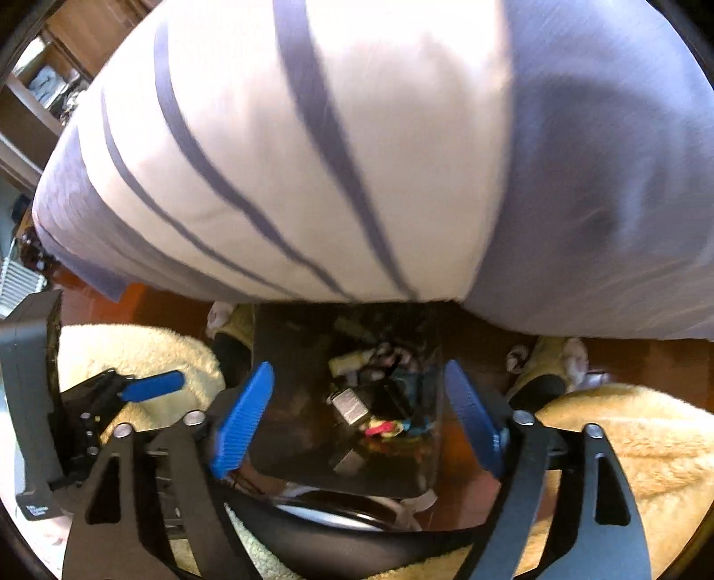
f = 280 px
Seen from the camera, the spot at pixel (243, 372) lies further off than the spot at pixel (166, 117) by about 390 millimeters.
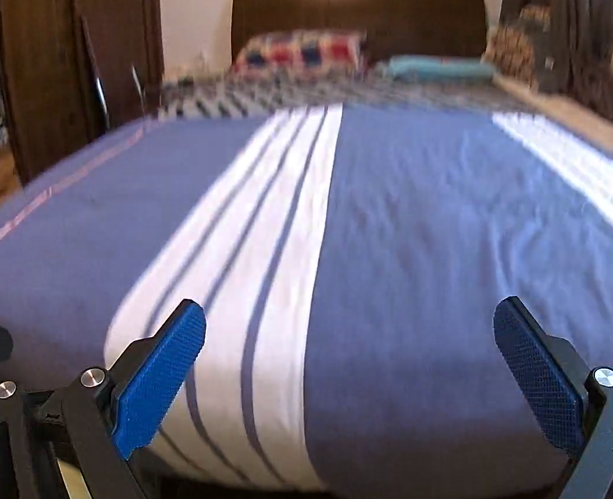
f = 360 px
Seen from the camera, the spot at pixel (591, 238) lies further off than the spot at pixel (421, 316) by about 69 millimeters.
